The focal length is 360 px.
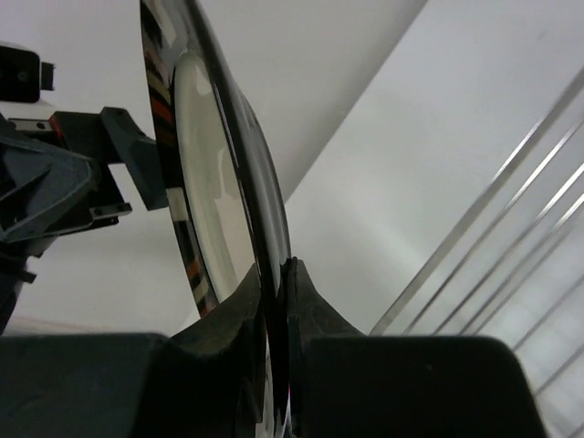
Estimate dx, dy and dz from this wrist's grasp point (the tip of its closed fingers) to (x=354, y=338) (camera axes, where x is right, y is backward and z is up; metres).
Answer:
(0.011, 0.116, 0.008)

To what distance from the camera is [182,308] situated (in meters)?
0.783

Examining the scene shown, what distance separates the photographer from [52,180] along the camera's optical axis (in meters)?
0.217

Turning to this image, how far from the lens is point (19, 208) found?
9.07 inches

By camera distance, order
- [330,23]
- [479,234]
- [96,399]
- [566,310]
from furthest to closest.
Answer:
[330,23] > [479,234] > [566,310] > [96,399]

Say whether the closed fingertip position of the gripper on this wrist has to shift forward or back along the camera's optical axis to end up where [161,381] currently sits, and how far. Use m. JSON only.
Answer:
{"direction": "back", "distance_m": 0.116}

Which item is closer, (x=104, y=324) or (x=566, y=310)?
(x=566, y=310)

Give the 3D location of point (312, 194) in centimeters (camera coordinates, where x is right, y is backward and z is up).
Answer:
(3.2, -61.8, 4.6)

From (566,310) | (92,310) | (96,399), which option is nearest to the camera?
(96,399)

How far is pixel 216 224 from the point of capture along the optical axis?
0.225m

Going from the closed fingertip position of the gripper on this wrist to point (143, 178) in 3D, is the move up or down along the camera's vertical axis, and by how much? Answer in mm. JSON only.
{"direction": "up", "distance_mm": 54}

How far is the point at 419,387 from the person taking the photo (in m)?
0.030

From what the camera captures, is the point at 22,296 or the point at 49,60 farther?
the point at 22,296

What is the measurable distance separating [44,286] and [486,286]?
710 mm

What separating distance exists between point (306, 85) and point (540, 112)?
35.9 centimetres

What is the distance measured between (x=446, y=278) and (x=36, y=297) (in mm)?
695

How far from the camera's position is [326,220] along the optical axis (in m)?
0.563

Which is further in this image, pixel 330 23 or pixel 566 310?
pixel 330 23

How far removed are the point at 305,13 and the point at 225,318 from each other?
22.69 inches

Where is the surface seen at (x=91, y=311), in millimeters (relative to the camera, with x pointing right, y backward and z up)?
(-402, -712, -179)

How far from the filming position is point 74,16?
464 mm

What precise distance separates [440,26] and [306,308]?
0.565 meters

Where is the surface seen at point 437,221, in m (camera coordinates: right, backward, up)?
(0.163, -0.407, 0.000)

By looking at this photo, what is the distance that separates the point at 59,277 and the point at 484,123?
72.0 cm

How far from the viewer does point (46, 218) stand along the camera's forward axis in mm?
226

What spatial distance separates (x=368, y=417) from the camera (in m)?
0.029

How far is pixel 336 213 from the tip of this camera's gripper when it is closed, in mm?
408
